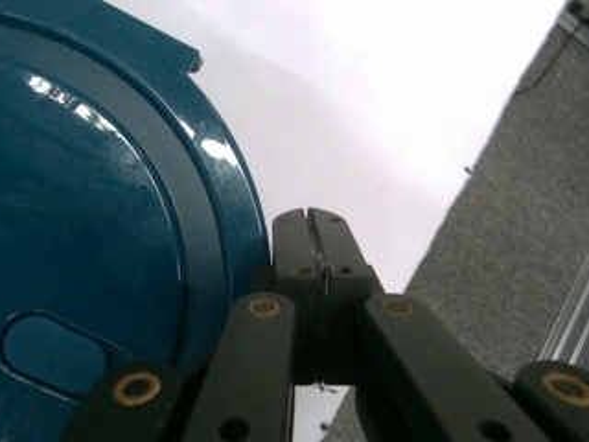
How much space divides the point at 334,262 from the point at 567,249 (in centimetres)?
112.3

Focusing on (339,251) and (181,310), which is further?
(181,310)

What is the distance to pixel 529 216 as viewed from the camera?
98.0cm

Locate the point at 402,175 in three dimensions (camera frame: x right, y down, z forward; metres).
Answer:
(0.051, -0.021, 0.193)

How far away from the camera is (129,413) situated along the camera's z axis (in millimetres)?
50

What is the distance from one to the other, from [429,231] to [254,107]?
0.100m

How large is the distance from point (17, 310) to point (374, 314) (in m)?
0.103

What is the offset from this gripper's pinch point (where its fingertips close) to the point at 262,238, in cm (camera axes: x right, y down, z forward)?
(-1.2, -0.1, 0.4)

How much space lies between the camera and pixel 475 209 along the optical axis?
948 mm

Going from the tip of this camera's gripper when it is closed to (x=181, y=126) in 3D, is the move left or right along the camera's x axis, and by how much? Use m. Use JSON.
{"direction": "left", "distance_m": 0.036}

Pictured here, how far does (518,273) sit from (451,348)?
103.4 centimetres

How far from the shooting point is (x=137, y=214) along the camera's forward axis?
0.389ft

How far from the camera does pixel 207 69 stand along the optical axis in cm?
17.2

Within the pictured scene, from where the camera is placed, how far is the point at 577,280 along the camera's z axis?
3.277ft

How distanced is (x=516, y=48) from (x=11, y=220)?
0.242 meters

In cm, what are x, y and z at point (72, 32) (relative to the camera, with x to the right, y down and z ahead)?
(-6.4, -5.4, 11.0)

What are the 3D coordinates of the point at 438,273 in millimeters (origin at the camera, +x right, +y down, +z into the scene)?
(322, 118, 914)

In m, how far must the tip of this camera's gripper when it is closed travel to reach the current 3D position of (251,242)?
0.016

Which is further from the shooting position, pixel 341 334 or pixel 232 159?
pixel 232 159

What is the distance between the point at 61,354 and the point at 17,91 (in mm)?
79

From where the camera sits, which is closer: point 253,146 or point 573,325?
point 253,146

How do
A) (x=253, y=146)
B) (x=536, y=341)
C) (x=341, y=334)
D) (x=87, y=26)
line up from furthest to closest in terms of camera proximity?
(x=536, y=341), (x=253, y=146), (x=87, y=26), (x=341, y=334)

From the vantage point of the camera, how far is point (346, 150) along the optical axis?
7.39 inches

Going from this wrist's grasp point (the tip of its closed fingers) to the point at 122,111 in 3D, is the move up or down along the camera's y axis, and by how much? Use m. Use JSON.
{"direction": "up", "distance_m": 0.040}

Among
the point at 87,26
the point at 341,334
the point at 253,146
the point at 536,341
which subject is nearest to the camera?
the point at 341,334

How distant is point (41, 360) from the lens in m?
0.109

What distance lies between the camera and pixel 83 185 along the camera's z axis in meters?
0.116
